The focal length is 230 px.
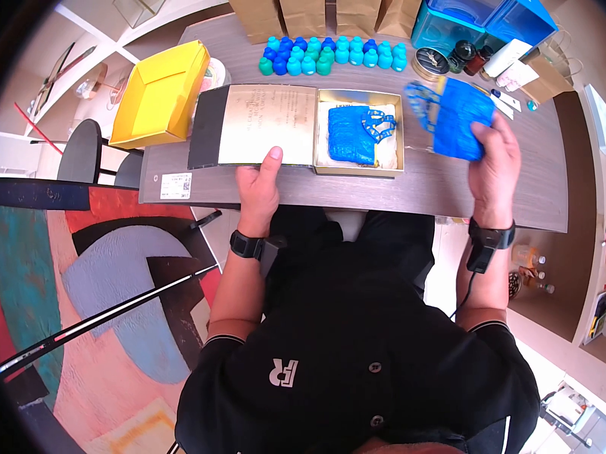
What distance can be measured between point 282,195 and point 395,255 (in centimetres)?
25.3

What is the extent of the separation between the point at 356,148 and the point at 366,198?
8.3cm

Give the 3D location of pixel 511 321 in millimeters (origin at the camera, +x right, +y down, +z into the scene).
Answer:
(736, 336, 531)

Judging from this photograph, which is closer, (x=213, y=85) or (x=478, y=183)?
(x=478, y=183)

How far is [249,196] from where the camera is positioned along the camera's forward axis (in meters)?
0.308

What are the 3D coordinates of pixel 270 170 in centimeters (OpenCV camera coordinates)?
(-4.2, -7.1, 28.8)

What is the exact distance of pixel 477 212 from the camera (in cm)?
24.8

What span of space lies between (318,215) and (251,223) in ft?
0.977

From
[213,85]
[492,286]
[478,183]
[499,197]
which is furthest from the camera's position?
[213,85]

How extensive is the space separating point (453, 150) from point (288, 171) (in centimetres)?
25.4

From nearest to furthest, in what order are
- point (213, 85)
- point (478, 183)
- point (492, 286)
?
point (478, 183) < point (492, 286) < point (213, 85)

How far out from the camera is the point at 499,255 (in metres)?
0.252

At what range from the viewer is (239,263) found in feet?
1.169

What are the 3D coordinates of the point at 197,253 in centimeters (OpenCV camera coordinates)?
(-46.7, 11.3, 95.5)

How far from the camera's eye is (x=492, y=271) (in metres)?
0.260

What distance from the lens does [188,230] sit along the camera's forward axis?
974 mm

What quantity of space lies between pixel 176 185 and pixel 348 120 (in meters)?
0.333

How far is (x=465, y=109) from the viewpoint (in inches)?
7.22

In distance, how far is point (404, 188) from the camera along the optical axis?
356mm

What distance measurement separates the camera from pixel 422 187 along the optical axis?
35.0 centimetres

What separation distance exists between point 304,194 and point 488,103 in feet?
0.983

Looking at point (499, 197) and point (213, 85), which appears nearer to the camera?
point (499, 197)

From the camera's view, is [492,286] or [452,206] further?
[452,206]
